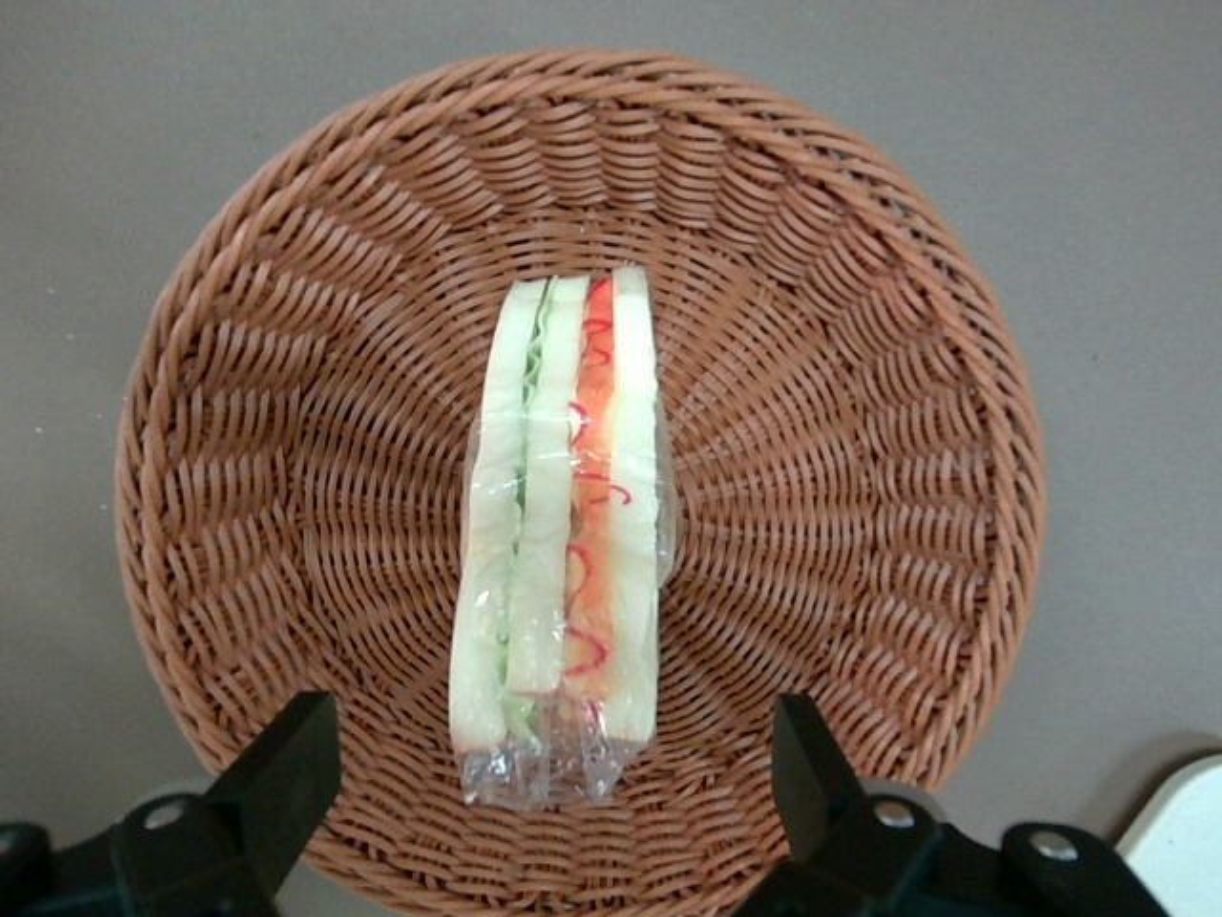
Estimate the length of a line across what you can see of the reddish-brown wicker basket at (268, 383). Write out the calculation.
Physical span ≈ 28.9 cm
Opposite edges: (115, 483), (1041, 483)
Span in pixels = 1041 - 115 = 926 px
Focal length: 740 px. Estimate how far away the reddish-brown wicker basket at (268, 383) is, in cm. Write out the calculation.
Depth = focal length * physical span / span in pixels = 740 * 28.9 / 926 = 23.1 cm
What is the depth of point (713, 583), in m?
0.281
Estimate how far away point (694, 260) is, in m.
0.262
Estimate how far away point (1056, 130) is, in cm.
26.9
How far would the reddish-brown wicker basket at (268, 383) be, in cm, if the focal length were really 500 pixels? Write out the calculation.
Depth = focal length * physical span / span in pixels = 500 * 28.9 / 926 = 15.6 cm
